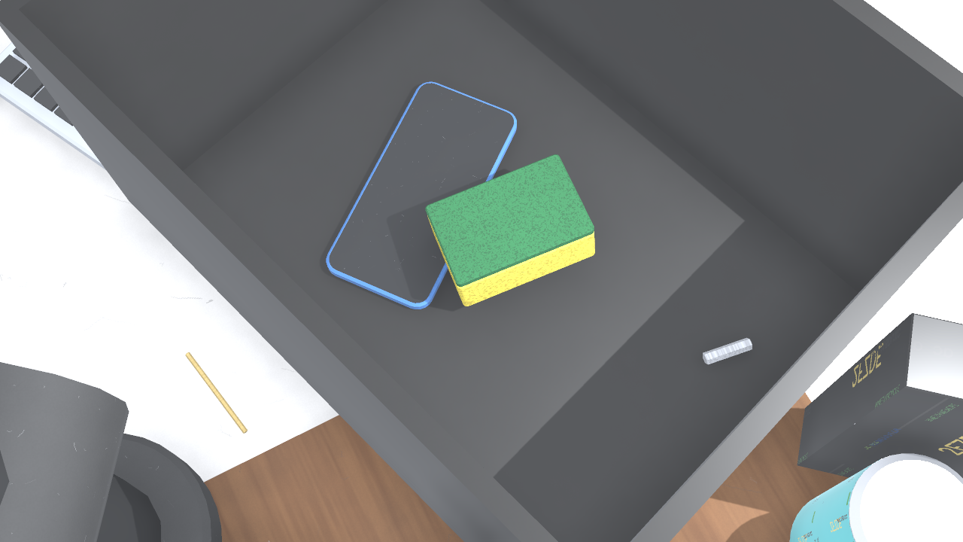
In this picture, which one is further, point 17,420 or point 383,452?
point 383,452

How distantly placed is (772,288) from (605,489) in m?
0.172

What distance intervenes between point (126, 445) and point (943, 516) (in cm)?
44.7

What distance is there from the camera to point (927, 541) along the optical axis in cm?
52.7

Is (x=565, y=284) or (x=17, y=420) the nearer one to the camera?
(x=17, y=420)

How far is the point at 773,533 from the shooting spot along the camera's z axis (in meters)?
0.649

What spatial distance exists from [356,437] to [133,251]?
198 mm

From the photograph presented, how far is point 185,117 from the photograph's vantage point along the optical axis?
693 millimetres

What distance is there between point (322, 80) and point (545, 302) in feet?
0.736

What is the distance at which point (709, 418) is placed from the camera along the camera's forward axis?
671mm

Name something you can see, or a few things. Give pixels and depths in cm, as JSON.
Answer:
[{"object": "sponge", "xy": [511, 229], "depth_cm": 66.0}]

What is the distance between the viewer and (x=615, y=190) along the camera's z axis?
0.727 m

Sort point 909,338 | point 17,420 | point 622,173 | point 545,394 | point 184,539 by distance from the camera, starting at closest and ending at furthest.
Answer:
point 17,420, point 909,338, point 184,539, point 545,394, point 622,173

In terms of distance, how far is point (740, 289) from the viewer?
70.1cm

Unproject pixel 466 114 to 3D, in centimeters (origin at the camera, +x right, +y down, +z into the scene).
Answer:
(-1.1, -10.7, 73.9)

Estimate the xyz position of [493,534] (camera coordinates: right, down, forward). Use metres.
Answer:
(0.006, 0.119, 0.491)

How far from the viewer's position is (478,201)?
671 millimetres

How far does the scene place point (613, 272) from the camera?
0.706 m
